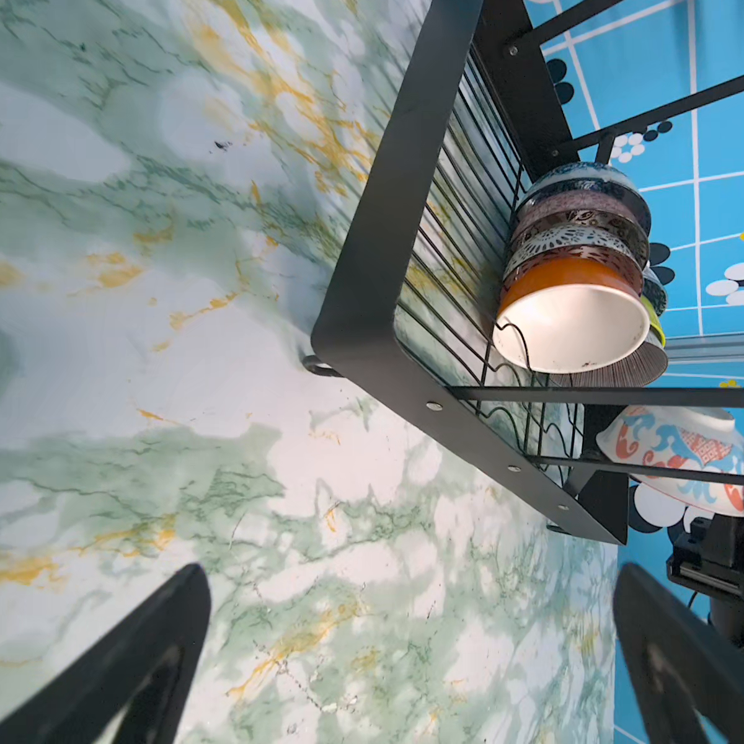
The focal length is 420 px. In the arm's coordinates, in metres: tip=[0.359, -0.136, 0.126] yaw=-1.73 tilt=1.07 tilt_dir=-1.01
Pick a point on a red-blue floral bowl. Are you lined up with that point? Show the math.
Red-blue floral bowl: pixel (671, 450)
Spot straight below the gripper: (170, 520)
Gap right in the image ≈ 0.296 m
Gap up in the image ≈ 0.012 m
Image right, in the arm's axes = (cos(yaw), sin(yaw)) = (cos(-1.73), sin(-1.73)) = (-0.159, -0.987)
Image up, in the arm's axes = (-sin(yaw), cos(yaw)) = (0.987, -0.159)
Move = gap right · image right + gap up · image up = 0.296 · (-0.159, -0.987) + 0.012 · (0.987, -0.159) = (-0.035, -0.294) m
New position = tip + move = (0.359, -0.136) + (-0.035, -0.294) = (0.324, -0.430) m
Distance to move = √((-0.035)² + (-0.294)²) = 0.296 m
Lined up (within 0.02 m)? 0.296 ≥ 0.02, so no
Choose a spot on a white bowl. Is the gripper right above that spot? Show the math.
White bowl: pixel (571, 328)
Spot straight below the gripper: (170, 520)
Gap right in the image ≈ 0.304 m
Gap up in the image ≈ 0.110 m
Image right, in the arm's axes = (cos(yaw), sin(yaw)) = (cos(-1.73), sin(-1.73)) = (-0.159, -0.987)
Image up, in the arm's axes = (-sin(yaw), cos(yaw)) = (0.987, -0.159)
Move = gap right · image right + gap up · image up = 0.304 · (-0.159, -0.987) + 0.110 · (0.987, -0.159) = (0.060, -0.318) m
New position = tip + move = (0.359, -0.136) + (0.060, -0.318) = (0.419, -0.454) m
Distance to move = √(0.060² + (-0.318)²) = 0.324 m
Lined up (within 0.02 m)? 0.324 ≥ 0.02, so no
